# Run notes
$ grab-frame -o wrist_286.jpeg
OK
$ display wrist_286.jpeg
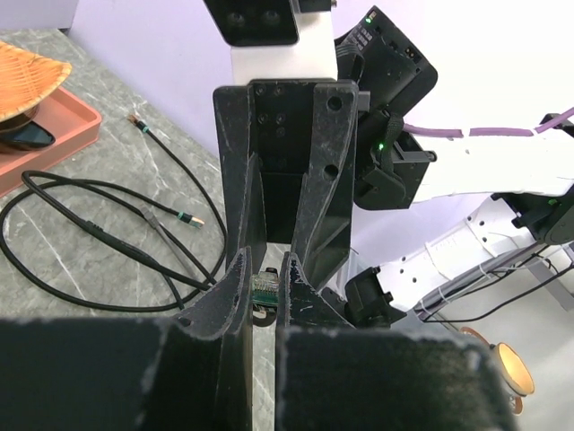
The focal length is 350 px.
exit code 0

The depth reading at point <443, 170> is 32 cm.
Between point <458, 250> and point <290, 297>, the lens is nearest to point <290, 297>.
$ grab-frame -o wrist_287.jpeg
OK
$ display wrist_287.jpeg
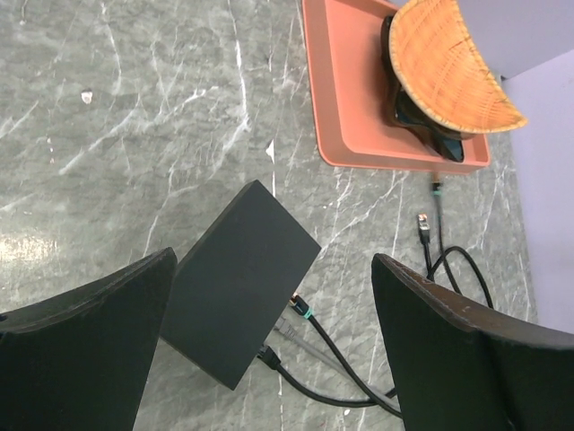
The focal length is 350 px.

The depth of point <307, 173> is 40 cm.
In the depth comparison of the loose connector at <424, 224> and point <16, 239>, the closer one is point <16, 239>.
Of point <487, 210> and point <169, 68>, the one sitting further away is point <487, 210>.
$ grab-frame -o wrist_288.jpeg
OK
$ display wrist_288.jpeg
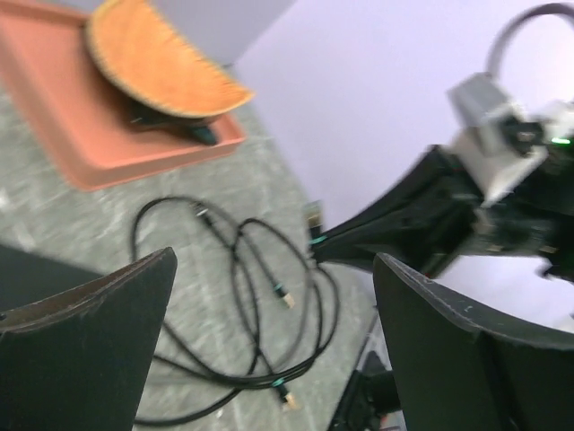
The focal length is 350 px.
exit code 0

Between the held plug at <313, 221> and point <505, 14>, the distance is 65 cm.
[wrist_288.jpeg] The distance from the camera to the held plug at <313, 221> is 27 cm.
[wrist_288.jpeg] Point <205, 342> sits 40 cm from the camera.
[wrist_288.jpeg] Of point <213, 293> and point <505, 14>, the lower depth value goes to point <213, 293>.
